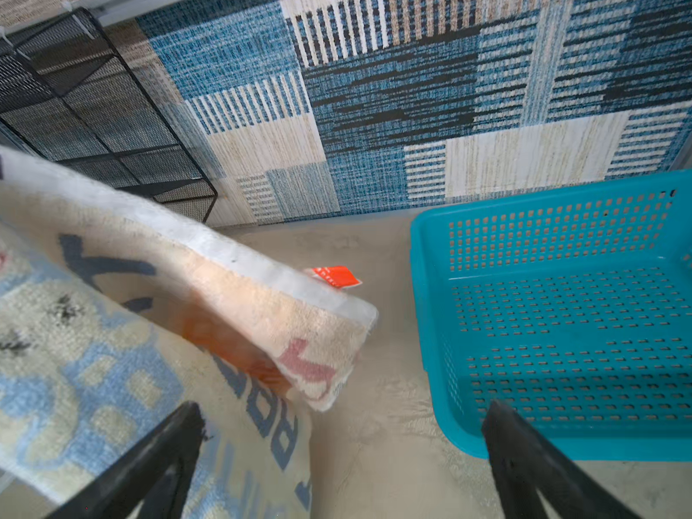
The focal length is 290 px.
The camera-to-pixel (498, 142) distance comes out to 19 inches.
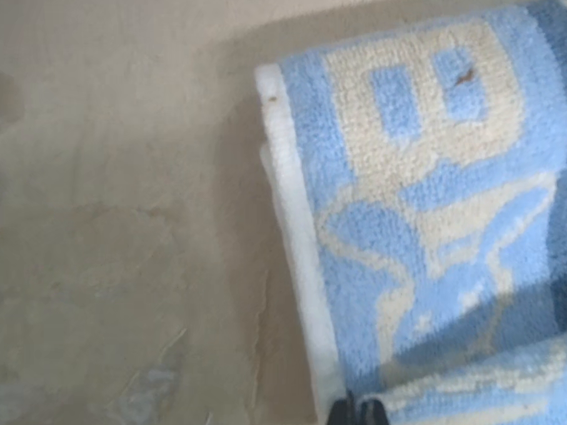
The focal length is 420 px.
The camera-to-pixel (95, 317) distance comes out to 5 inches.
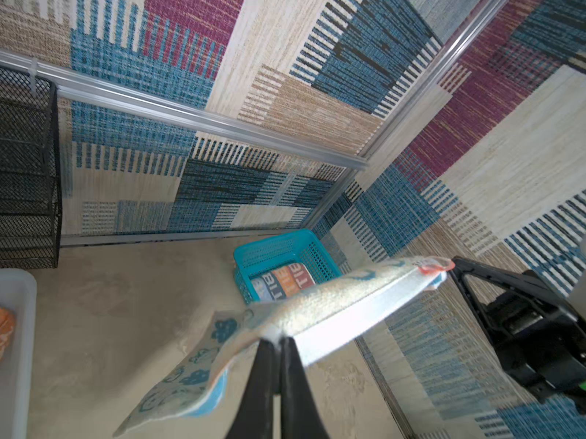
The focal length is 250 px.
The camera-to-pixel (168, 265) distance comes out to 25 inches.
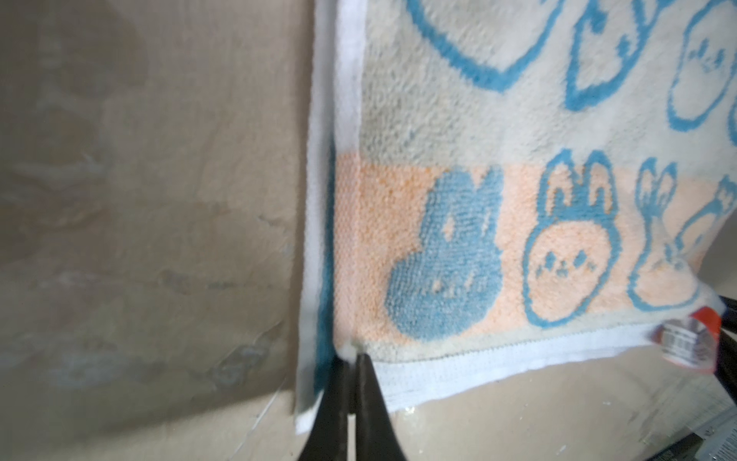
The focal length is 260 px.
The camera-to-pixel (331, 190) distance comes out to 3 inches.
